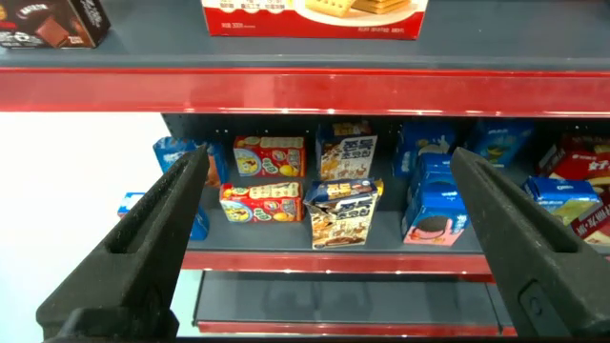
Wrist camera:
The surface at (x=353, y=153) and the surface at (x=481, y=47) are 32.1 centimeters apart.
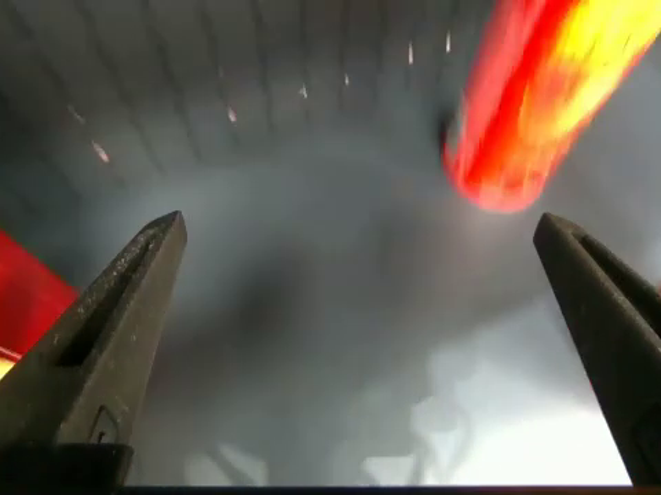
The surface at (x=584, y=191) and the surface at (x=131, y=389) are 28.6 centimeters apart.
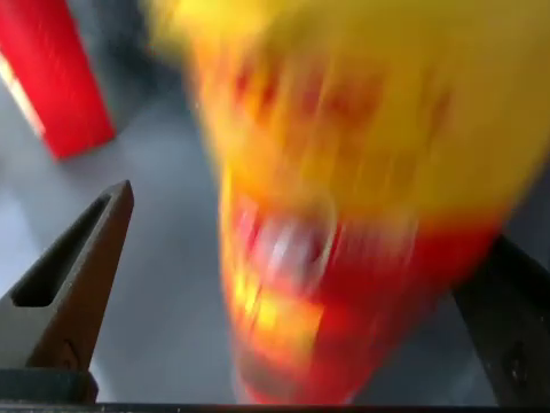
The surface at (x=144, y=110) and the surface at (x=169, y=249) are 16.6 centimeters apart.
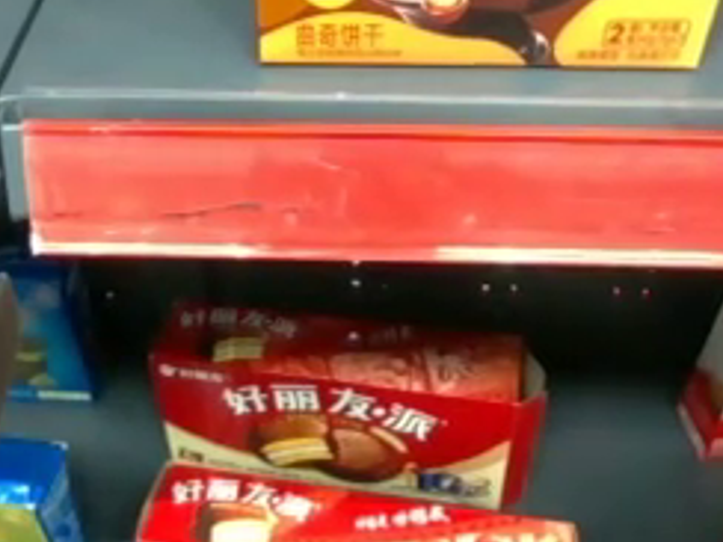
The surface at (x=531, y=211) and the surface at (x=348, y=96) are 6.5 centimeters apart.
